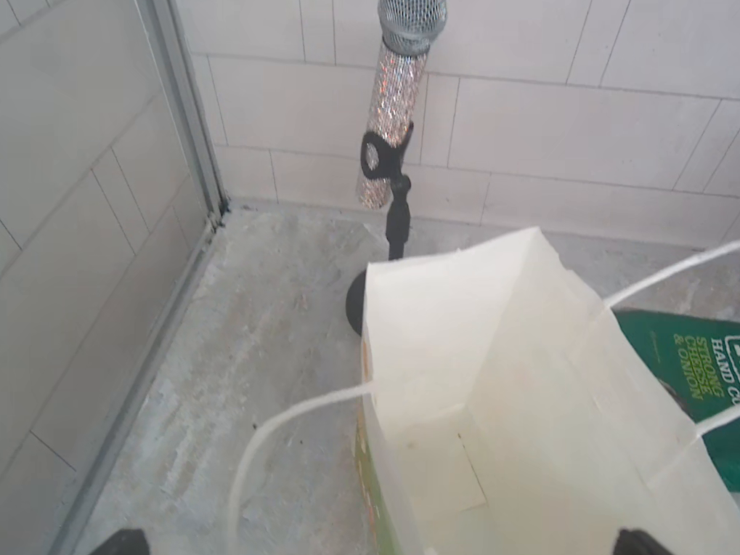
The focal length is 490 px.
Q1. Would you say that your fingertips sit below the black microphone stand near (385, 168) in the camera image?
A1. yes

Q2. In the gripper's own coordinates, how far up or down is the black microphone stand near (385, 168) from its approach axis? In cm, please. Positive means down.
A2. 4.9

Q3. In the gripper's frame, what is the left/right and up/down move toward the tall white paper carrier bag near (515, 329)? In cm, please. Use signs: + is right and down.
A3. [9.5, 11.5]

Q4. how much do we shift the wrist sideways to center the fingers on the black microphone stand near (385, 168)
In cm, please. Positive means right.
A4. -0.1

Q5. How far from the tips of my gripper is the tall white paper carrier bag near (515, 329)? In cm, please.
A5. 28.0

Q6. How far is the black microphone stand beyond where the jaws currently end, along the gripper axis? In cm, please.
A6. 39.2

